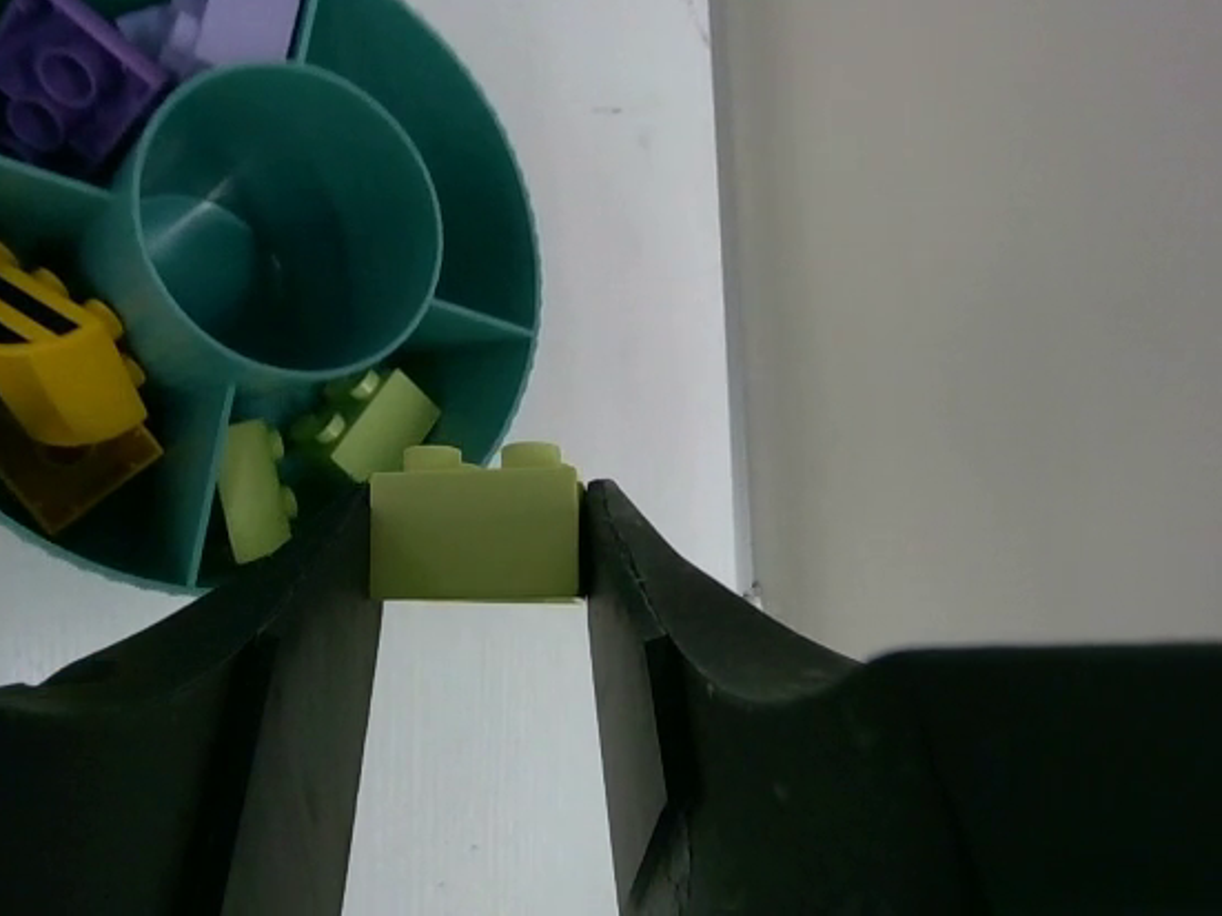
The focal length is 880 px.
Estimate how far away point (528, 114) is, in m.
0.351
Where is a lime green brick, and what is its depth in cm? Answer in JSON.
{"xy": [471, 533], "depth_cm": 12.8}
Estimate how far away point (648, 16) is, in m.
0.395
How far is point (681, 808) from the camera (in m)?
0.063
